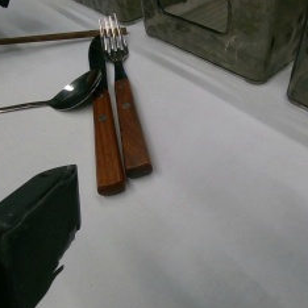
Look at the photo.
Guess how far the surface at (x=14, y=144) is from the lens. 21.7 centimetres
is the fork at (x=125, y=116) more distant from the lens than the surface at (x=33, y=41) no
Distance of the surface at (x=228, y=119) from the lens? 20.1 centimetres
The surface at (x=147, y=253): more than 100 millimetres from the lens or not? yes
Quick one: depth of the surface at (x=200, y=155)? 18.2 centimetres
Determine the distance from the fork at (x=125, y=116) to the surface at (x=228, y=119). 7.3 centimetres
